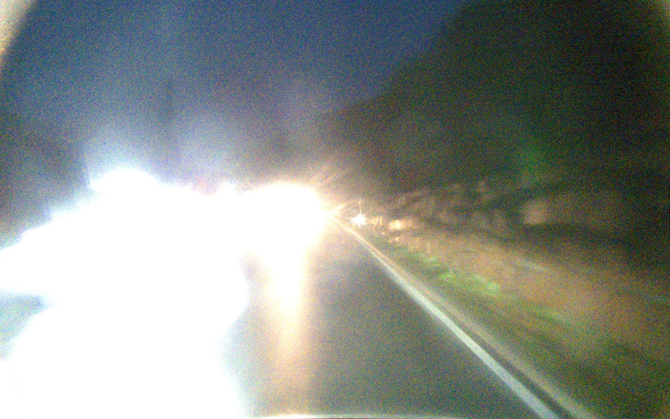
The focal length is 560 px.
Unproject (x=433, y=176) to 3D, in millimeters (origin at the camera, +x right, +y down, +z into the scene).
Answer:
(5635, -1687, 34062)

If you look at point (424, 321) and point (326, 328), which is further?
point (424, 321)

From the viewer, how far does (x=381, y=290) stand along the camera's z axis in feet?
35.1

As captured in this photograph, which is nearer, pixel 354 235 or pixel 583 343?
pixel 583 343

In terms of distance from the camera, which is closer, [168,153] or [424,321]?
[424,321]

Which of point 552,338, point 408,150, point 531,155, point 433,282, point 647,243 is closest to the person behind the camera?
point 647,243

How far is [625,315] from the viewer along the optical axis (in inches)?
224

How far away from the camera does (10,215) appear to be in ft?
189

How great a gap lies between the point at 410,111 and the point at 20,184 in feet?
136

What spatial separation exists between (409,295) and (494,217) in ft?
7.16

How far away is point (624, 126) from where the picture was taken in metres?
14.8

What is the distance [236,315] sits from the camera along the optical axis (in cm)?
801

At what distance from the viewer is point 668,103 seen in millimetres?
14026

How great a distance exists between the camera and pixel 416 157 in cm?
4593

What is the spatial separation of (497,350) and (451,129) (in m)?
24.8

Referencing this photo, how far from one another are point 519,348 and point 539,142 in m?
16.5

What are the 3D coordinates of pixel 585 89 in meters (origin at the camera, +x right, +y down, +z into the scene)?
(7.53, -3.40, 17.31)

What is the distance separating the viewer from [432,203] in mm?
16829

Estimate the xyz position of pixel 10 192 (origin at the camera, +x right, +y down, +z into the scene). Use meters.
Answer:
(-33.84, -1.32, 57.86)

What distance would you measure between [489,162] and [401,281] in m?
12.6

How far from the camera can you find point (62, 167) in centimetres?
6759

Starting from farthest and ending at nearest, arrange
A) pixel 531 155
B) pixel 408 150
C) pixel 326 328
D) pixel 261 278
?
1. pixel 408 150
2. pixel 531 155
3. pixel 261 278
4. pixel 326 328

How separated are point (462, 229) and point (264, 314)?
20.0ft
